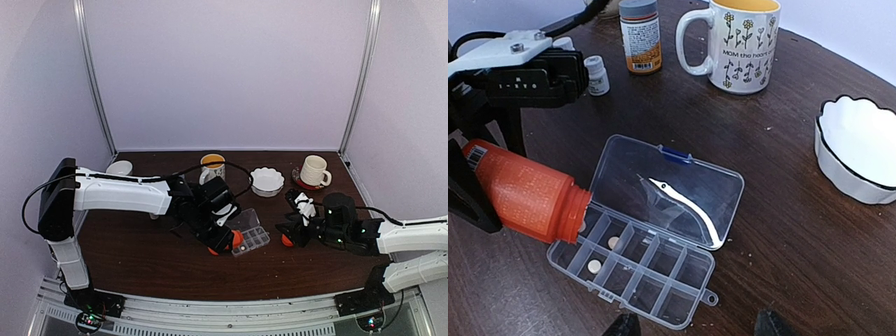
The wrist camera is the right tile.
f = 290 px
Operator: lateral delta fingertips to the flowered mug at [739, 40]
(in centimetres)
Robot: I need to move sideways to line up with the flowered mug at [739, 40], and the move is 5.1 cm to the right.
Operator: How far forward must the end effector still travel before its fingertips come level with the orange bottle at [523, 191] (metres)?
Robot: Only counting the approach direction, the orange bottle at [523, 191] is forward of the fingertip plane by 0.085 m.
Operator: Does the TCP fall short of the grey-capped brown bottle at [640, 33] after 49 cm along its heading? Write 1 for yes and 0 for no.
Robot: 0
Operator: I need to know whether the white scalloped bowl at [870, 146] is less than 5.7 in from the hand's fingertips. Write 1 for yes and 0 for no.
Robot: 0
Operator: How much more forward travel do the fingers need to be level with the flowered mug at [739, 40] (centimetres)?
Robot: In the gripper's forward direction, the gap from the tips to the flowered mug at [739, 40] measures 27.6 cm.
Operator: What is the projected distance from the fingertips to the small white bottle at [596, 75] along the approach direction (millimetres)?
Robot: The gripper's remaining advance to be level with the small white bottle at [596, 75] is 305 mm.
